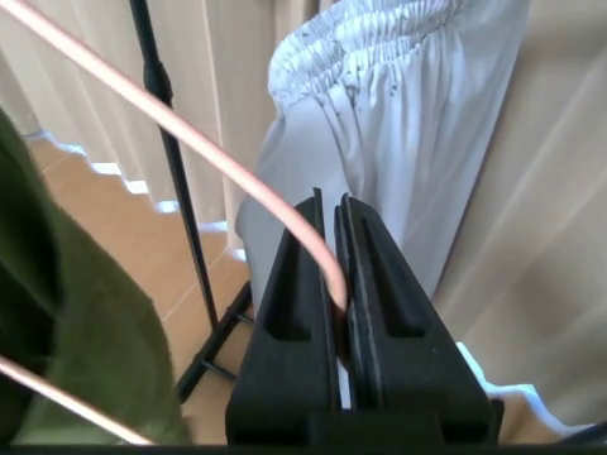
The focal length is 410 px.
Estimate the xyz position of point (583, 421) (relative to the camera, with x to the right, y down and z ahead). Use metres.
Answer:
(0.688, 0.477, 0.997)

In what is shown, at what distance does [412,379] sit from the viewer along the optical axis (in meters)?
0.078

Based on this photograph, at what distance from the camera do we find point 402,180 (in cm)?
32.6

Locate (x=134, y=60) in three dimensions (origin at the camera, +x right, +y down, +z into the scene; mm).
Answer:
(-354, -351, 851)

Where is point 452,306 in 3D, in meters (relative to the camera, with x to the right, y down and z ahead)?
(0.346, 0.185, 0.956)

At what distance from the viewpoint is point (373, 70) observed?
0.912 feet

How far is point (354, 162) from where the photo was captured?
0.291m

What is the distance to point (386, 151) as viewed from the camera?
0.310 metres

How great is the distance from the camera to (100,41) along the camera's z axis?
0.841 meters

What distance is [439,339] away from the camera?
86 mm

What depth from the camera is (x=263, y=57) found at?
68.3 centimetres

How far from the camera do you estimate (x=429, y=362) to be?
81 millimetres
